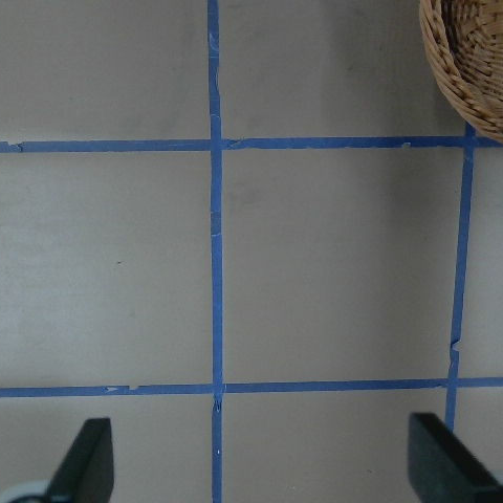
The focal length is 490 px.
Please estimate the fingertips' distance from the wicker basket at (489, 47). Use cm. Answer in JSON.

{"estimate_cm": 42.3}

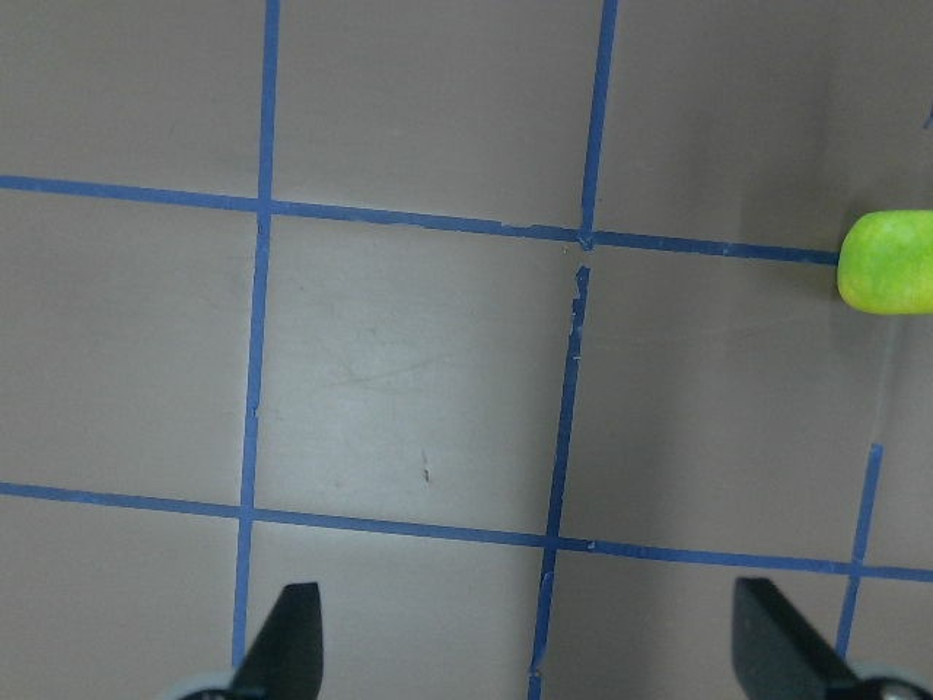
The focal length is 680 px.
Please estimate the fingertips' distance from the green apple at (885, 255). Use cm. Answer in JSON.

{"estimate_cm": 39.3}

